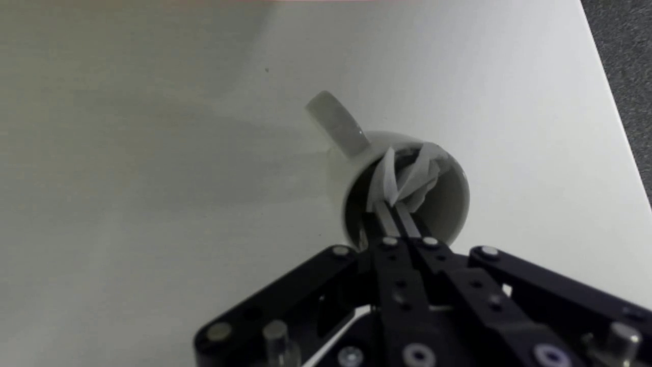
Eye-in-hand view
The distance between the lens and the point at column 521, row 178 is 0.330 m.
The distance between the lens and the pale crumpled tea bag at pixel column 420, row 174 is 0.173 m.
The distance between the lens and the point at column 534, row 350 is 0.073 m.
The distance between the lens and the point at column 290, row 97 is 0.278 m.
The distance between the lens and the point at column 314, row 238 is 0.320 m.
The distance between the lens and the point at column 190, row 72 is 0.261 m.
